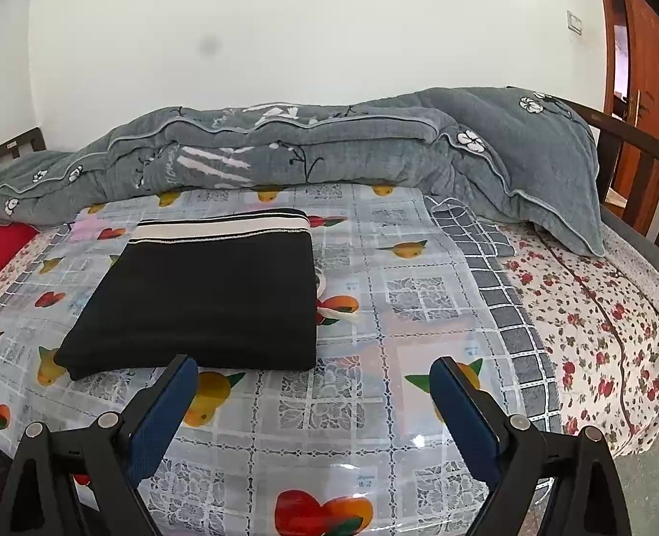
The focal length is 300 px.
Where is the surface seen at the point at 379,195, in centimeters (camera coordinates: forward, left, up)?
(60.7, -10.4, 15.1)

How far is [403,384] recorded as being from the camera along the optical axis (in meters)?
0.27

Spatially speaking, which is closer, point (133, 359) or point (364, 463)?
point (364, 463)

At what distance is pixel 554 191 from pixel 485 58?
566mm

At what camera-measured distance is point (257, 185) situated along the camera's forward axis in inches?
24.36

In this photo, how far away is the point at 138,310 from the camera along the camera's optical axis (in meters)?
0.31

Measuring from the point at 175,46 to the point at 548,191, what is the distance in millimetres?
1077

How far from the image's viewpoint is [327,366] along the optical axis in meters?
0.28

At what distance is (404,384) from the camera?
266 millimetres

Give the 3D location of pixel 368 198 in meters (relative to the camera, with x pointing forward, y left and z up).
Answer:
(0.605, -0.082, 0.143)

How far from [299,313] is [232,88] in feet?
2.61

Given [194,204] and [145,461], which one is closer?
[145,461]

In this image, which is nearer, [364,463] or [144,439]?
[144,439]

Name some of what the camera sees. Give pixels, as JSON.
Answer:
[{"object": "wooden door", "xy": [646, 72]}]

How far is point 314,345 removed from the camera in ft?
0.93

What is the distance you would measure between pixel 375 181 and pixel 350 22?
522 millimetres

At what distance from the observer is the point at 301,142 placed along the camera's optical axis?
579 mm

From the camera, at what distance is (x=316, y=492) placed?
198 mm
